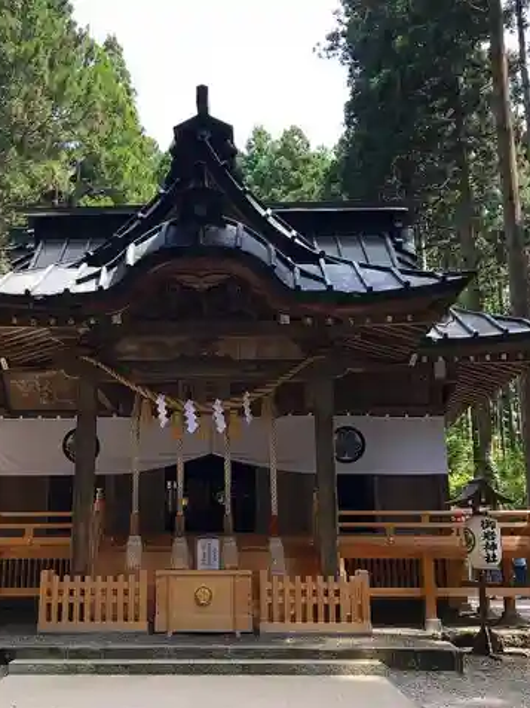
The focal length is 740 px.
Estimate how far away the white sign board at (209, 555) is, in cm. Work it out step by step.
Endpoints: (207, 537), (207, 569)
Real span ≈ 37.9 cm
Span in the image = 569 − 537 = 32 px
Distance = focal length × real span ÷ span in the image = 740 × 37.9 ÷ 32 = 876.4 cm
